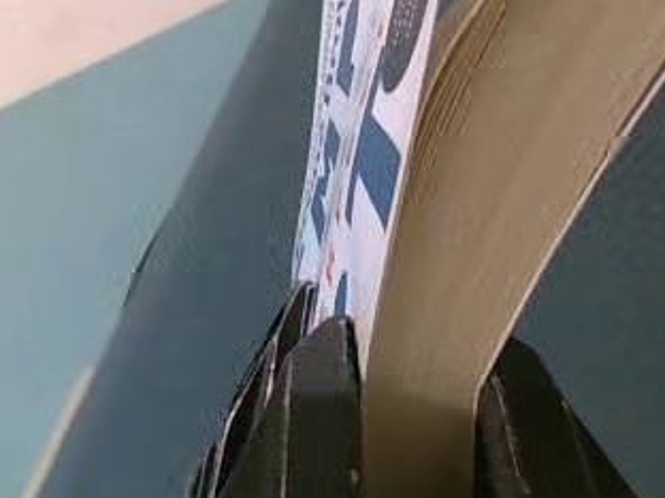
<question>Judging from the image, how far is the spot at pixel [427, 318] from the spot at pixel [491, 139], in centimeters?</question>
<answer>About 1.8 centimeters.</answer>
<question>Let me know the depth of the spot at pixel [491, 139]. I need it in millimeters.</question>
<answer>About 77 millimeters.</answer>
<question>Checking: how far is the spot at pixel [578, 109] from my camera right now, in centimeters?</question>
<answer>About 7.7 centimeters.</answer>
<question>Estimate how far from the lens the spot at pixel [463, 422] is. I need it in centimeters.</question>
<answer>About 8.3 centimeters.</answer>
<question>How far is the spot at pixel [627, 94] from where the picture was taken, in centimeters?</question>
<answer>About 7.7 centimeters.</answer>
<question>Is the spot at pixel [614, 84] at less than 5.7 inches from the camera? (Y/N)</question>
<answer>Y.</answer>
